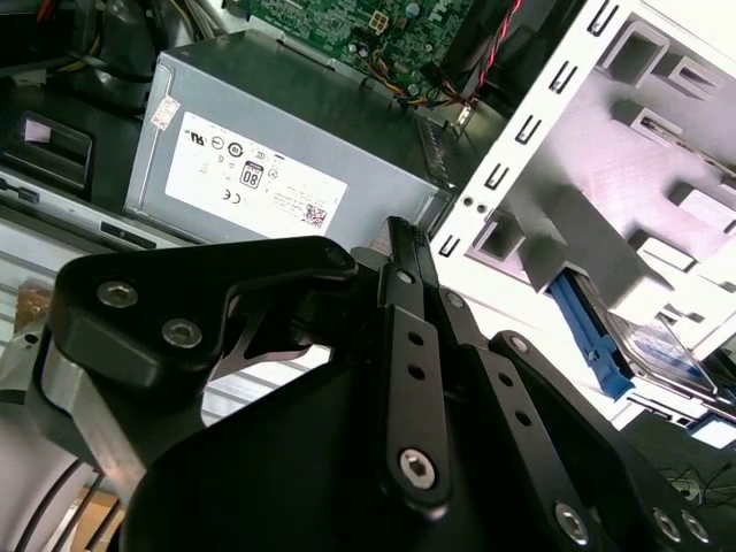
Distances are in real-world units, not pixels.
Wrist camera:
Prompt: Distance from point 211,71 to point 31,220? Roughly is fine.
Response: around 11 centimeters

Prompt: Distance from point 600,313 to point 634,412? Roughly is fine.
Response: around 26 centimeters

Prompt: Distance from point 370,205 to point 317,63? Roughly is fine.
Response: around 16 centimeters

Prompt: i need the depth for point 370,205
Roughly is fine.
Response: around 21 centimeters

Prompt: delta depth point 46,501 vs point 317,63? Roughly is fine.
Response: around 6 centimeters

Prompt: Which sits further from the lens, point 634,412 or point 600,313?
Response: point 634,412

